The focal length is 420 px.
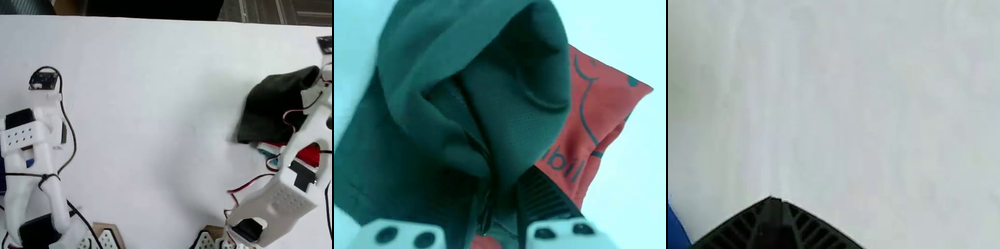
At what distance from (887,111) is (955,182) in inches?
1.74

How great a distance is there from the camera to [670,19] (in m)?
0.18

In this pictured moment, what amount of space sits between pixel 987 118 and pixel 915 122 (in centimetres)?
3.0

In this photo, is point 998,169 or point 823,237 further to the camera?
point 998,169

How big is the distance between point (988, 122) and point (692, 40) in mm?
131

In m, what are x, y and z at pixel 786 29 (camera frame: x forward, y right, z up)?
(0.177, -0.020, 0.040)

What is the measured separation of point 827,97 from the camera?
182mm

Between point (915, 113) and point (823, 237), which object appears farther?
point (915, 113)

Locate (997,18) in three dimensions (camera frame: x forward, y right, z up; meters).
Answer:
(0.178, 0.066, 0.043)

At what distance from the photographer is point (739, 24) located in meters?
0.18

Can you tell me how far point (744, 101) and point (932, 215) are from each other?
0.10 m

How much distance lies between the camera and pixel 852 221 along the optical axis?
19.0 cm

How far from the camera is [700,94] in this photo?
0.18 meters

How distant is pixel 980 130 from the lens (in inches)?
7.26

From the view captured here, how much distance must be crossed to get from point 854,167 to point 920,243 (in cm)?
4.7

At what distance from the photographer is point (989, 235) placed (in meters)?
0.19

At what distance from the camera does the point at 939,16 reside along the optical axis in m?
0.18

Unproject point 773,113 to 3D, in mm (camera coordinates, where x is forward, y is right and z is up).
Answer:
(182, -27, 5)

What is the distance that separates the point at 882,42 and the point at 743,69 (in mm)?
60

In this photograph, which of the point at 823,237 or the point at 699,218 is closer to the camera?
the point at 823,237

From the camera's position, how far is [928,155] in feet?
0.61
